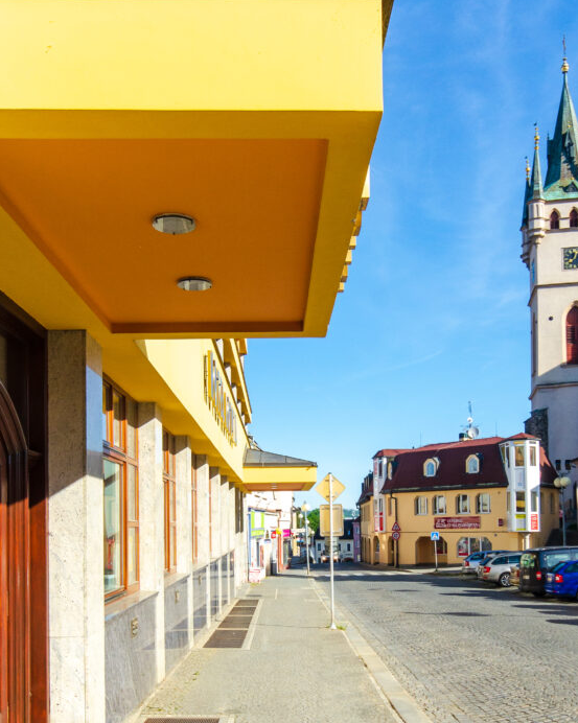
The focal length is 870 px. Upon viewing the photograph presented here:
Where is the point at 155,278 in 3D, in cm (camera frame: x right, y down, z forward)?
(-93, -57, 609)

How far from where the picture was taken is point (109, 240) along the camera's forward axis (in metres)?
5.24

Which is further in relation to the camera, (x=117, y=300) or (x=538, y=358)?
(x=538, y=358)

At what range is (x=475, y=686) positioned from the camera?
409 inches

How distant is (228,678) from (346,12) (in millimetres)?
8985

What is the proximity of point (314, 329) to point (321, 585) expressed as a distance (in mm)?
30726

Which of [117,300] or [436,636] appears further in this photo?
[436,636]

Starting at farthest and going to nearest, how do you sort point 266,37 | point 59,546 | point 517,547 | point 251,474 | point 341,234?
point 517,547 > point 251,474 > point 59,546 > point 341,234 > point 266,37

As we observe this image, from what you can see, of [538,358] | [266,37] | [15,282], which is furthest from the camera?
[538,358]

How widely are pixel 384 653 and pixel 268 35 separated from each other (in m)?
11.7

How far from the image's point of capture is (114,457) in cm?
937

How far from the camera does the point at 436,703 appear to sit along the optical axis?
30.6 feet

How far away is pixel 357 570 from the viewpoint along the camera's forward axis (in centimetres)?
5840

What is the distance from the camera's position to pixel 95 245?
5.31m

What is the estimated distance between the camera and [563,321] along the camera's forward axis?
74.4m

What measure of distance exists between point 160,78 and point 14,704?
4.64m

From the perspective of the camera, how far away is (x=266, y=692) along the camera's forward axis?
981 centimetres

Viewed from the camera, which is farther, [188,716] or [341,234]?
[188,716]

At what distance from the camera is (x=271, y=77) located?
376cm

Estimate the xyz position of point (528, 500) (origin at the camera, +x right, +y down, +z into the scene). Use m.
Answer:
(16.15, 9.42, 58.04)

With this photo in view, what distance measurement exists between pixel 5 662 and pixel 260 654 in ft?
25.0

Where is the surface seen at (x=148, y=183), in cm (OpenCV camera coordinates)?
(-70, -88, 441)

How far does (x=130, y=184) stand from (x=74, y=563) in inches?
140
